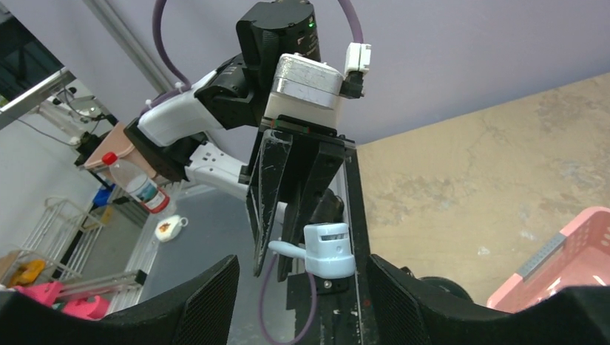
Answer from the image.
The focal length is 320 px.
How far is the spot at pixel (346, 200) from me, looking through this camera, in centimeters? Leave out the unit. 69.1
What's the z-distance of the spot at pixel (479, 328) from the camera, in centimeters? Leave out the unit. 4.7
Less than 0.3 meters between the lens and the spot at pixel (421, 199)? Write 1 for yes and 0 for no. 0
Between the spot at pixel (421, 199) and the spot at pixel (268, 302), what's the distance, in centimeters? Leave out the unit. 35.0
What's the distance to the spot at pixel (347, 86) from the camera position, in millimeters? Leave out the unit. 215
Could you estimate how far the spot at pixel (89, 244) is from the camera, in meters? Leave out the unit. 2.552
